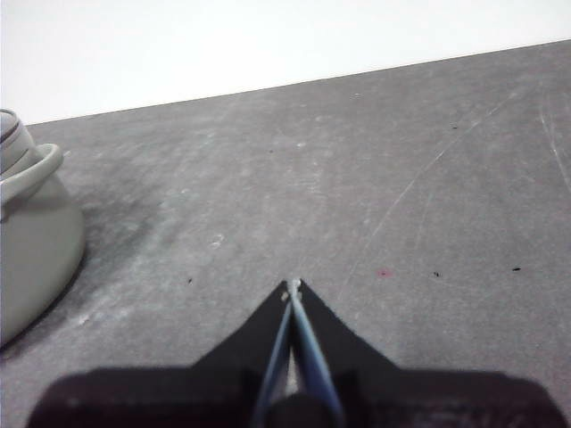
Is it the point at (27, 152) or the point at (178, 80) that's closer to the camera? point at (27, 152)
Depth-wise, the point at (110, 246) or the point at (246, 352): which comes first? point at (246, 352)
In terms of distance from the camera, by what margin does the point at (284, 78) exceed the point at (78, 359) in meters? 0.472
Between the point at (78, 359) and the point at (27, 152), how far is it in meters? 0.162
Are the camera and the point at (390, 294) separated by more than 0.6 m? No
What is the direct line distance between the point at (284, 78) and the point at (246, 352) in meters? 0.732
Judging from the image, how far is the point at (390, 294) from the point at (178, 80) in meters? 0.666
